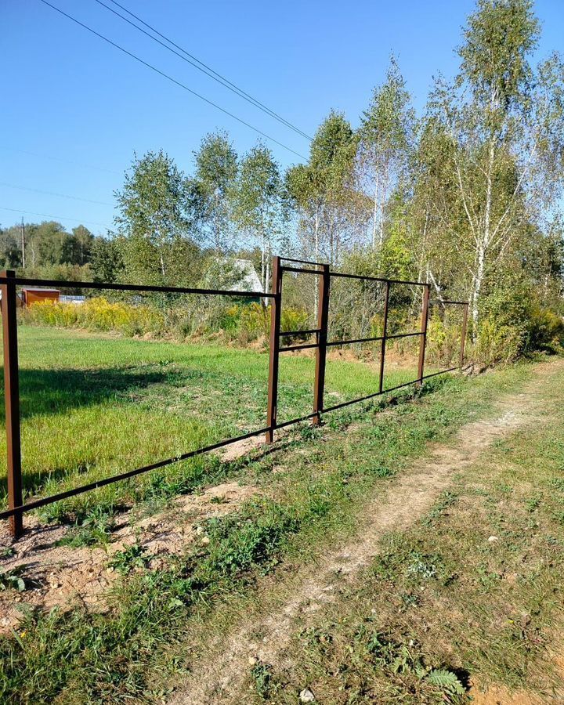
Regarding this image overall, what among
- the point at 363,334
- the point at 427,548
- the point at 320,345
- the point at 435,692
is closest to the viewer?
the point at 435,692

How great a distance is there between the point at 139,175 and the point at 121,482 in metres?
18.2

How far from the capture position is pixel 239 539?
2738mm

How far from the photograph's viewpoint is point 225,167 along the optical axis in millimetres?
21141

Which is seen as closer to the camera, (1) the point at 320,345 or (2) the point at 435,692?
(2) the point at 435,692

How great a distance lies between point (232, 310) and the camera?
14.7 metres

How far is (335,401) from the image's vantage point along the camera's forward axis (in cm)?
648

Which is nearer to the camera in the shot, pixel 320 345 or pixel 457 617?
pixel 457 617

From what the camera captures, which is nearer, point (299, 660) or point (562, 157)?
point (299, 660)

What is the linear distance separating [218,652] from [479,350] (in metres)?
9.87

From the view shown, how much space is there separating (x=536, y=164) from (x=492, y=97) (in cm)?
196

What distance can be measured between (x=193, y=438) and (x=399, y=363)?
788 cm

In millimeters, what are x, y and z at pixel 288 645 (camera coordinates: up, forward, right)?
(-1233, 1938, 28)

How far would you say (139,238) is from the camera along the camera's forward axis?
18.8m

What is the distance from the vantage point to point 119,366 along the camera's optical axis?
370 inches

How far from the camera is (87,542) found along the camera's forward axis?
264 cm

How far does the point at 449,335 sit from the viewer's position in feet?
34.5

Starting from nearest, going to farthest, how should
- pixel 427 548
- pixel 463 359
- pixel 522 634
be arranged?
pixel 522 634 → pixel 427 548 → pixel 463 359

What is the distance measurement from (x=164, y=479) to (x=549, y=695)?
2664mm

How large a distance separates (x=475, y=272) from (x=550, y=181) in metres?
3.06

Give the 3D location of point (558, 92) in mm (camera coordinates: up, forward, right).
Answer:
(6191, 10992, 6583)

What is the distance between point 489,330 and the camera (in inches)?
414

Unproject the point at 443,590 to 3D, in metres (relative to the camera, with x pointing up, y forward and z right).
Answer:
(-1.21, 2.35, 0.82)
